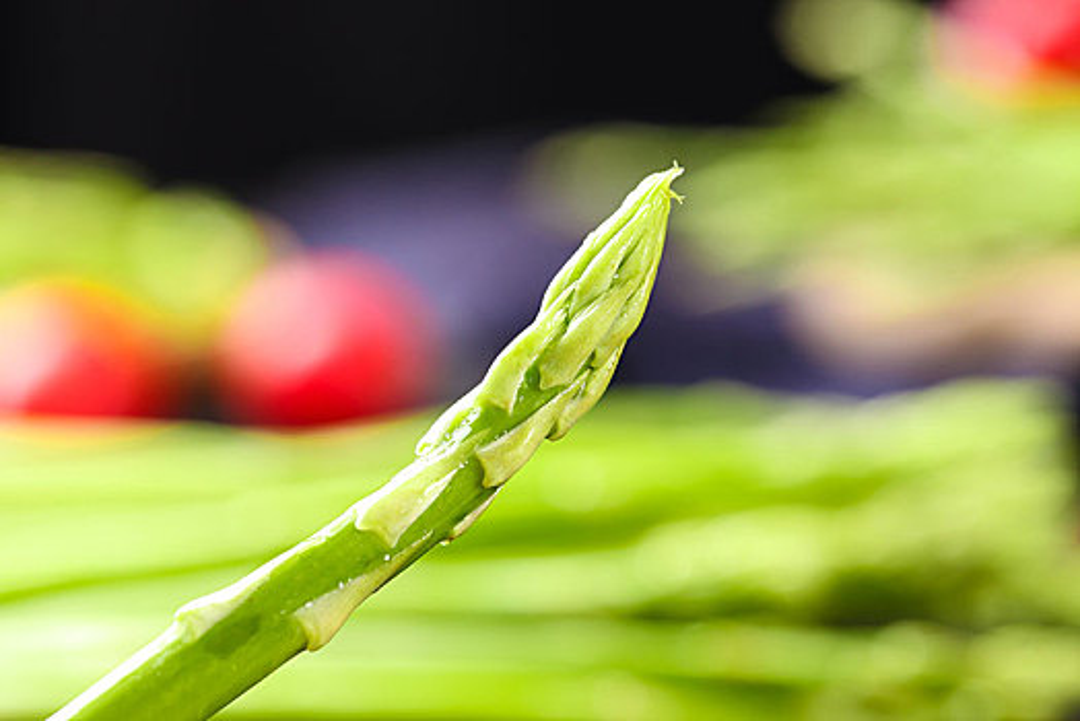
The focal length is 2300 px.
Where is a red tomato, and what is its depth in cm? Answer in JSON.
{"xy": [324, 342], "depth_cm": 38.9}
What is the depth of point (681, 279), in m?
0.41
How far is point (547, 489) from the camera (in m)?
0.28
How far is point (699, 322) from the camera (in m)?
0.40
